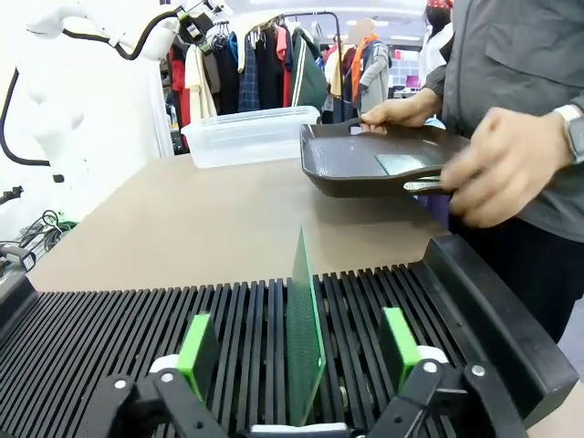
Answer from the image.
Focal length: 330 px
**Question:** What is the distance between the camera and the point at (272,409) (inches)?
**Answer:** 6.6

**Question:** Where along the depth axis is the black slotted rack at (109,318), counting from the camera (inches)?
**Answer:** 9.8

**Question:** Any idea how far the point at (284,243) is from the black slotted rack at (109,318) (inches)?
**Answer:** 8.5

**Question:** Depth reading at the point at (109,165) (inches)?
**Answer:** 72.0

**Question:** Pick the nearer of the point at (284,243) and the point at (407,359).
**Answer:** point at (407,359)

**Question:** How far back from the lens is the point at (143,68) (inches)?
**Answer:** 69.5

